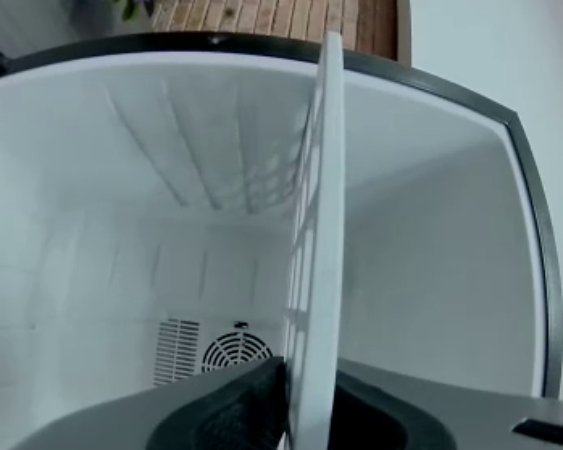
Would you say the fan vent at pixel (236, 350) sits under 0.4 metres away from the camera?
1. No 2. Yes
2. Yes
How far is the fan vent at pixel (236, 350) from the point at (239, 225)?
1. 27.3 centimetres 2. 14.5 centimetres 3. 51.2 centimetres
2. 14.5 centimetres
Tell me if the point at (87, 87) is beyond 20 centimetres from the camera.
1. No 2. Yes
1. No
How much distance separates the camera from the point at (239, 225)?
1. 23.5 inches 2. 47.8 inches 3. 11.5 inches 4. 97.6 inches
3. 11.5 inches
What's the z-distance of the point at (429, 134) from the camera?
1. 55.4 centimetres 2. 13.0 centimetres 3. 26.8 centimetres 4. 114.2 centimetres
2. 13.0 centimetres
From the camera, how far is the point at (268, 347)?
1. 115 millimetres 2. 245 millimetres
2. 245 millimetres
